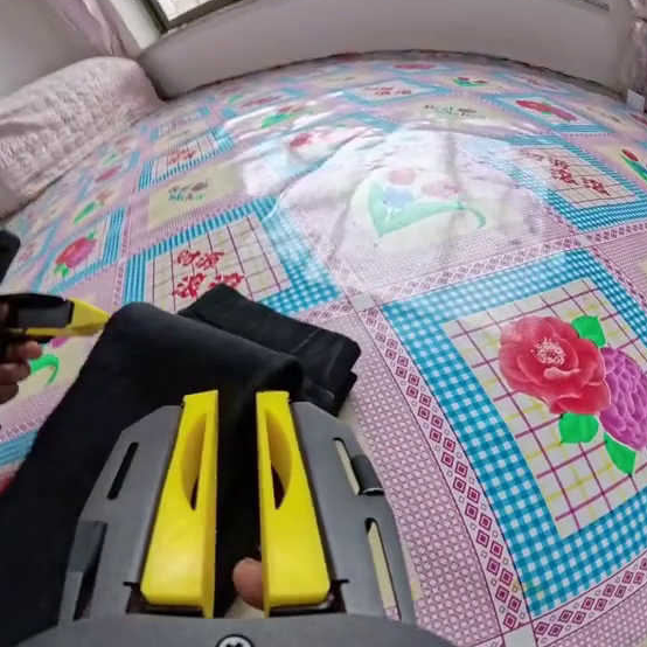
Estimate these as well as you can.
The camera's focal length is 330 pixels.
Guess how far the spot at (1, 203) is from the lens. [centimeters] Digits only. 116.1
distance camera the spot at (368, 259)
[centimeters] Digits only. 32.2
In three-dimensional space, how far apart are the spot at (63, 306) and the spot at (1, 203)? [centimeters] Digits only. 185.8
Need depth of the spot at (63, 306) from the camera. [centimeters] Digits only. 20.4
Tell me the distance from the viewpoint to the spot at (418, 540). [centimeters] Digits only. 16.3
Is the spot at (443, 496) nearer to the camera than the spot at (204, 289), or the other way round? spot at (443, 496)
What is the depth value of the spot at (463, 175)? [centimeters] Digits only. 40.4
